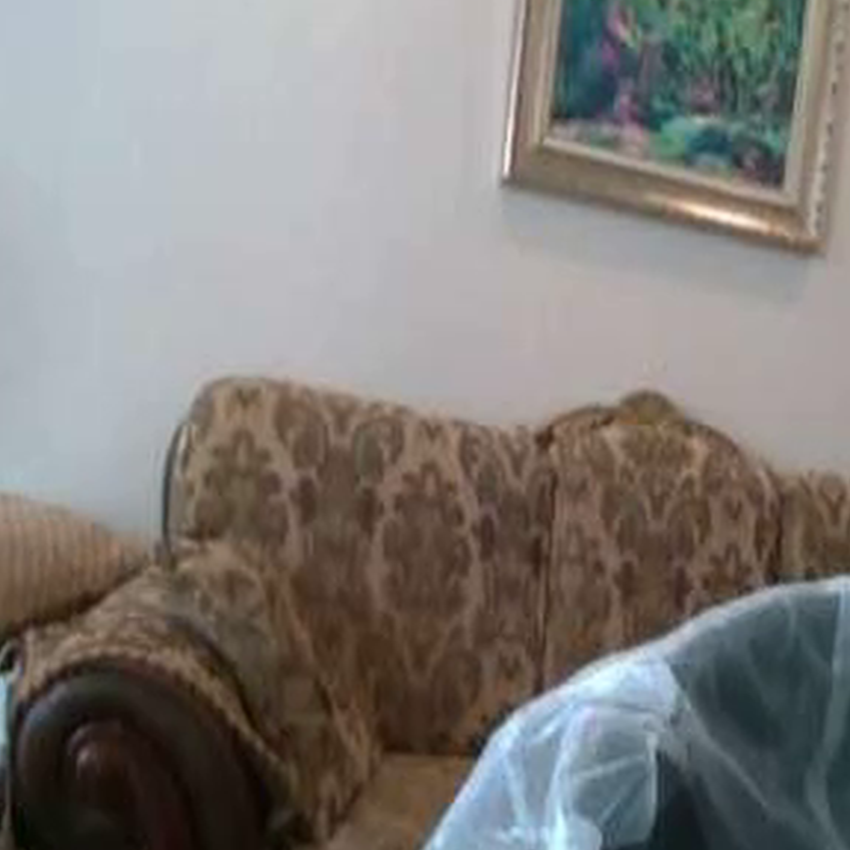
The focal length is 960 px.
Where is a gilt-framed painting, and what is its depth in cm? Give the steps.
Pixel: (683, 42)
Edge pixels: (521, 22), (841, 59)
Apparent span = sqrt((841 - 521)**2 + (59 - 22)**2) = 322 px
Actual span ~ 80.0 cm
Distance = focal length * actual span / apparent span = 960 * 80.0 / 322 = 238.5 cm
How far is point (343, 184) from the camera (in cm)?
215.5
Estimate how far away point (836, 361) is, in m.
2.46
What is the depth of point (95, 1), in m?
2.01
